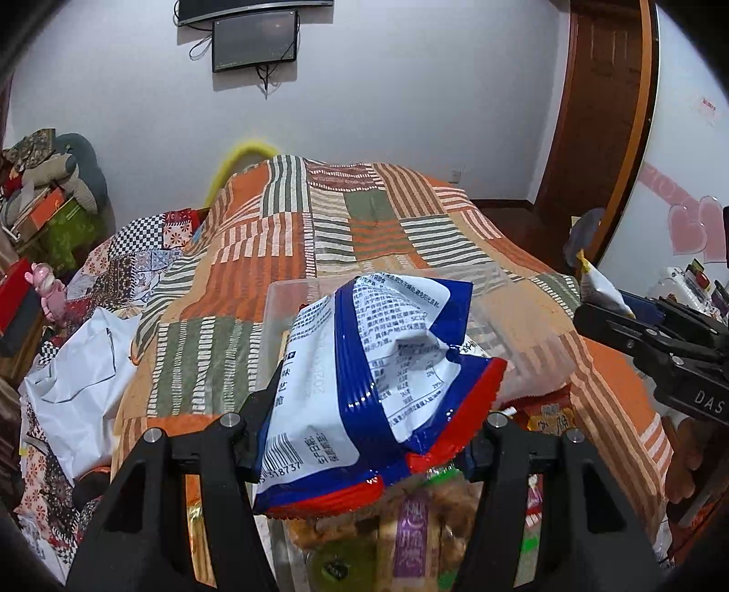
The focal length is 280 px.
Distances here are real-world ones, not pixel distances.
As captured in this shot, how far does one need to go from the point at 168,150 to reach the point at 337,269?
1.295m

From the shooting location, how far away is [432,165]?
161.5cm

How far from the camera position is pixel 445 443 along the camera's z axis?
0.067 meters

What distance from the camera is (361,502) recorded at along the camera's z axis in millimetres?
64

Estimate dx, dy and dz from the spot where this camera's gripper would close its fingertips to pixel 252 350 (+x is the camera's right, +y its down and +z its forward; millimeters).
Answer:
(-121, 26, 148)

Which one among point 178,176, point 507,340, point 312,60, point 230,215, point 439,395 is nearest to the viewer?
point 439,395

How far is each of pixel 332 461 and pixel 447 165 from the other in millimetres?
1889

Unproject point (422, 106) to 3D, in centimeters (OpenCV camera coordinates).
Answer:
(32.3, -106.9, 131.2)

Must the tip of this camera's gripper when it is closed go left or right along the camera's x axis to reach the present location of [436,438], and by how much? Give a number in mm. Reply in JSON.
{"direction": "right", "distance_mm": 19}

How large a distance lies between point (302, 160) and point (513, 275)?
1.865 feet

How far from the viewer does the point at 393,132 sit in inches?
54.77

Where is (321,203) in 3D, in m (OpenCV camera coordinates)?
(-0.093, -0.191, 0.566)

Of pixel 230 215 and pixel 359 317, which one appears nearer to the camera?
pixel 359 317

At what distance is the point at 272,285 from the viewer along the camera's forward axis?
26.7 centimetres

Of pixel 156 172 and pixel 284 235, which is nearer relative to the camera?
pixel 284 235

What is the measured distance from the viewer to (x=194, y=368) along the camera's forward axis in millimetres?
253

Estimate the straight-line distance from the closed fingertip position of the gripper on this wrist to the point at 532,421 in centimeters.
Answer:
16.1

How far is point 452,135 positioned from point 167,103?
64.55 inches

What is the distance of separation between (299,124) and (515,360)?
1.419m

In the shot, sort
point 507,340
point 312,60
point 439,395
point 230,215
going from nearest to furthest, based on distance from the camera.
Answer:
point 439,395
point 507,340
point 230,215
point 312,60

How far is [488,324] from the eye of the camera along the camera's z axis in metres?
0.326

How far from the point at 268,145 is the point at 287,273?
113.8 centimetres

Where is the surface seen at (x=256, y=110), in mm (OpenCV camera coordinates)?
(-536, -899, 1083)

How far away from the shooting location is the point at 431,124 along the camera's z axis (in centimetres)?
140.6

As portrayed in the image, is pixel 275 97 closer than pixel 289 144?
Yes

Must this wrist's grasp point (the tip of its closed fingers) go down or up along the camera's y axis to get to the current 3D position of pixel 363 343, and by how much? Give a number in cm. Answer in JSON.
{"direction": "up", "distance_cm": 2.1}

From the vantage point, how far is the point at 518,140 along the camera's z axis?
1619mm
